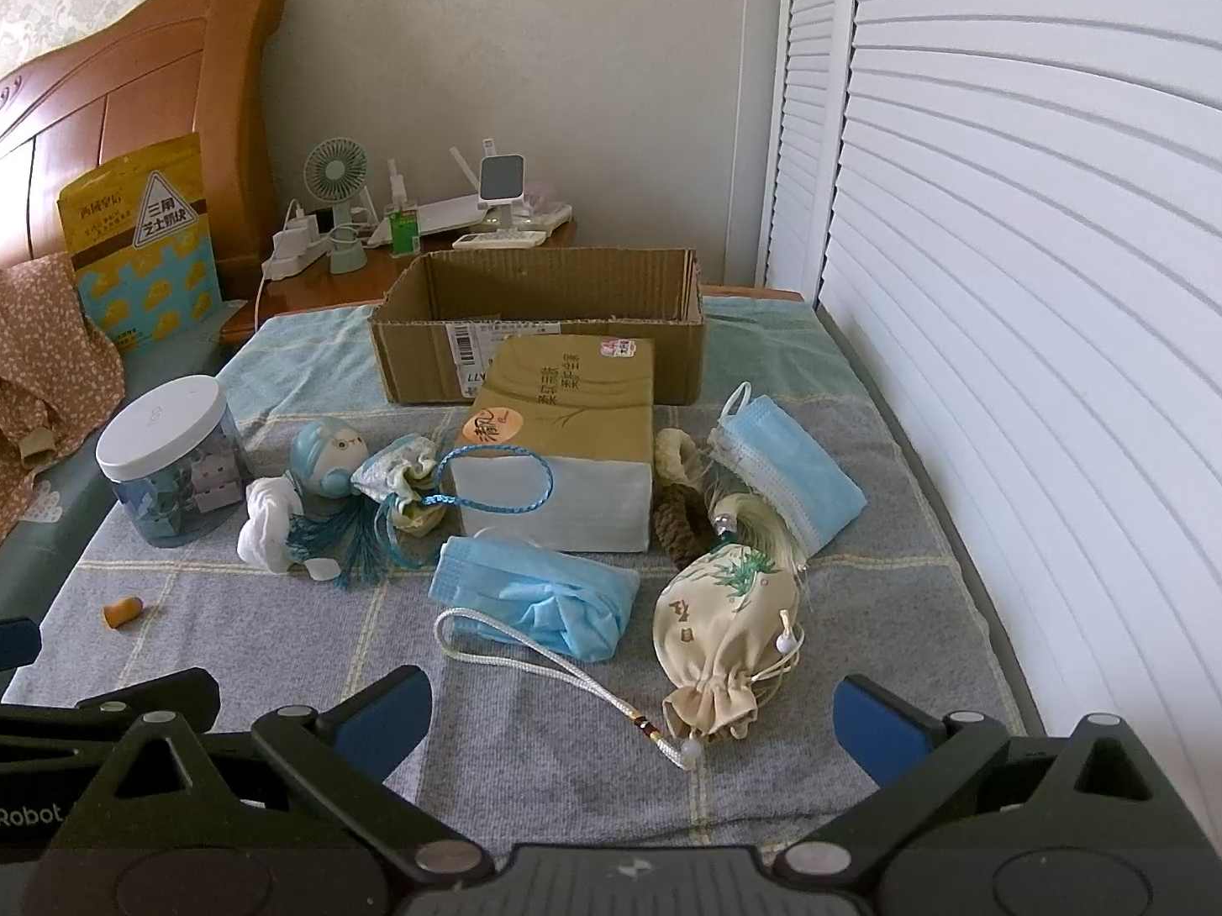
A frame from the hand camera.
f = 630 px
[INFO] physical length of the crumpled blue face mask at (539, 594): 9 cm
[INFO] width of the crumpled blue face mask at (539, 594) in scene: 4 cm
[INFO] the paper-wrapped block at (565, 451) to the cream drawstring pouch at (724, 628) straight line: 11 cm
